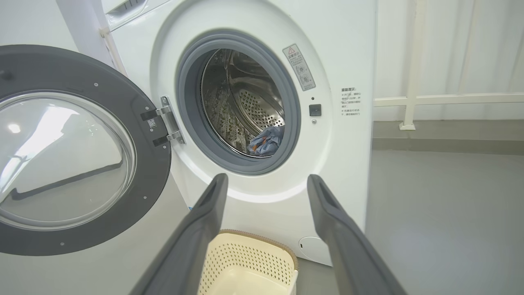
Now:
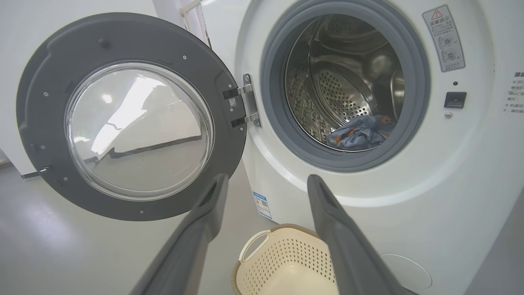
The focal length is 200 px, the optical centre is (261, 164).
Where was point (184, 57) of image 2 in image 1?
[95, 84]
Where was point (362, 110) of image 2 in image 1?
[278, 122]
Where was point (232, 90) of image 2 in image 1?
[150, 112]
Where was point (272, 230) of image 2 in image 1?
hidden
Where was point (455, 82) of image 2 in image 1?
[312, 98]
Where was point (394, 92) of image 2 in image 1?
hidden
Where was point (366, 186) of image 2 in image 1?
[276, 183]
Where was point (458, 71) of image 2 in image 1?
[312, 89]
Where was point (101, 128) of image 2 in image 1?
[7, 162]
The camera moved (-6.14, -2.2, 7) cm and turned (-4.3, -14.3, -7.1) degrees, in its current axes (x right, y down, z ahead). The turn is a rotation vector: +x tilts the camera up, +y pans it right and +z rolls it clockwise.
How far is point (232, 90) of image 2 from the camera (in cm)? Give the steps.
Same point in image 1: (150, 112)
Lens distortion: small
Corrected for the turn = (150, 112) rotated by (4.3, 14.3, 7.1) degrees = (214, 92)
Disparity in x = 214 - 232 = -18 px
Pixels from centre = 214 - 261 = -47 px
Depth = (focal length × move right - pixels from centre × move ahead) / disparity = (200 × (-6.14) - (-47) × 7) / (-18) = (-1228 - (-329)) / (-18) = -899 / (-18) = 49.9 cm
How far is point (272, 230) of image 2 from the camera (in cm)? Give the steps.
Same point in image 1: hidden, so can't triangulate
Depth ≈ 55.7 cm
